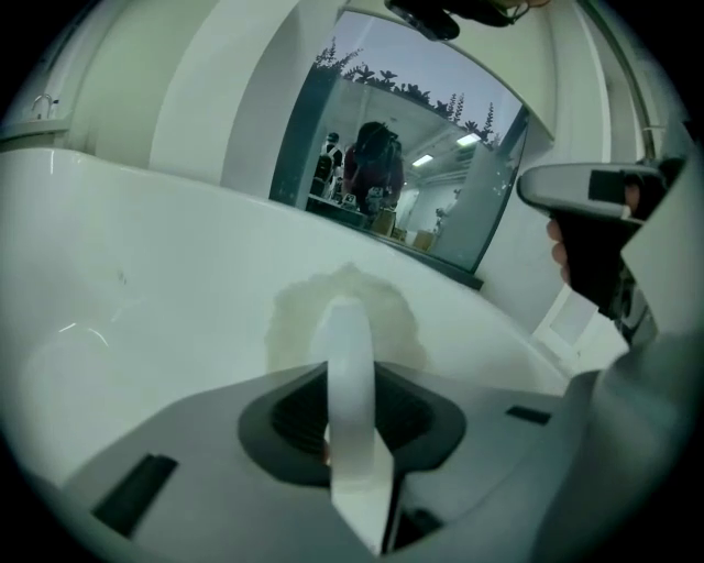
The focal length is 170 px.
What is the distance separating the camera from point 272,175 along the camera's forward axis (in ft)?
1.148

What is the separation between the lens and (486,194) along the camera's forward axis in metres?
0.581

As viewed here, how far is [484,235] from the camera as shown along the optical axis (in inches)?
23.22

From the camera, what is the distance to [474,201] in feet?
2.121

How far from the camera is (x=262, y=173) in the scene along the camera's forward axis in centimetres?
30.0

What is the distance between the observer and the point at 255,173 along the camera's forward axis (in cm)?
27.4

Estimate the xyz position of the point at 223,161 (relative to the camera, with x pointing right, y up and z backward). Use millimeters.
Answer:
(-184, 177, -176)

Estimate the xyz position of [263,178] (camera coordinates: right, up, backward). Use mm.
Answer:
(-194, 231, -315)

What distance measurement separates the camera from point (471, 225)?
26.09 inches

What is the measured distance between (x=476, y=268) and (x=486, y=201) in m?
0.317

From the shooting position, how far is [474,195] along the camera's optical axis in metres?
0.645

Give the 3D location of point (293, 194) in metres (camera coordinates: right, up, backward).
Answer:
(-0.221, 0.342, -0.589)

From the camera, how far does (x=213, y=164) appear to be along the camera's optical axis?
175 millimetres
